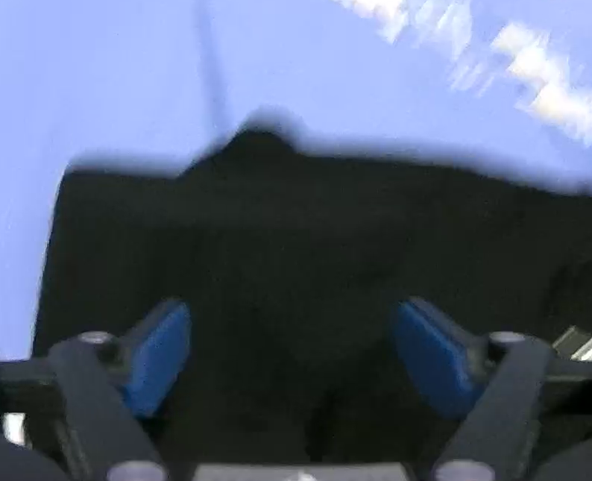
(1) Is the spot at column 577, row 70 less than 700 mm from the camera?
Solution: yes
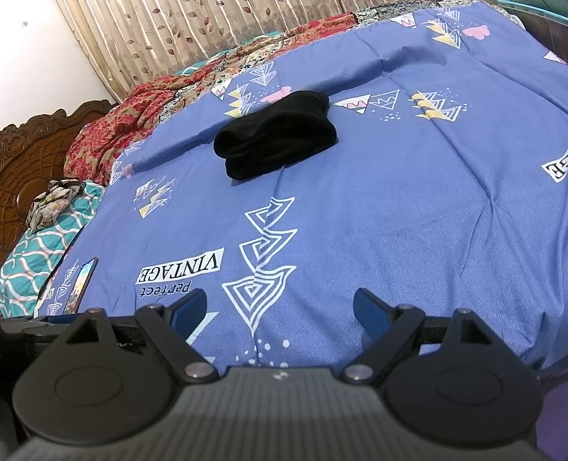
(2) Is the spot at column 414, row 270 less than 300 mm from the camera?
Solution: yes
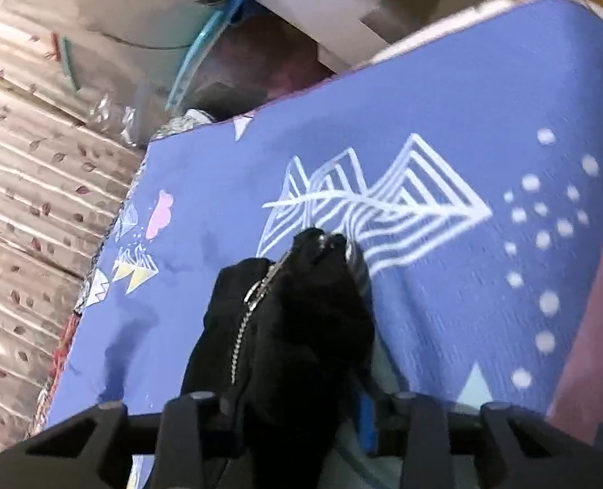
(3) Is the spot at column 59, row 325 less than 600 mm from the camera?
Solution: no
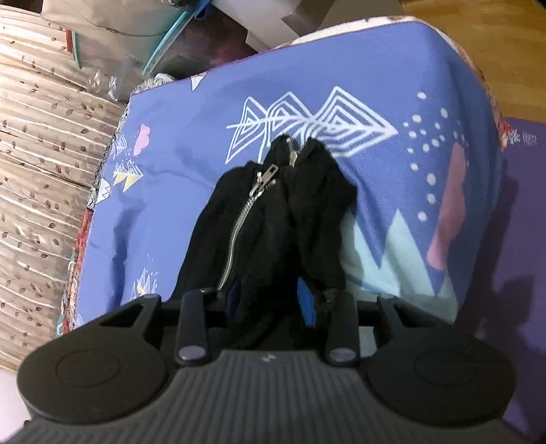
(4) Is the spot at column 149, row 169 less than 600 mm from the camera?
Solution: yes
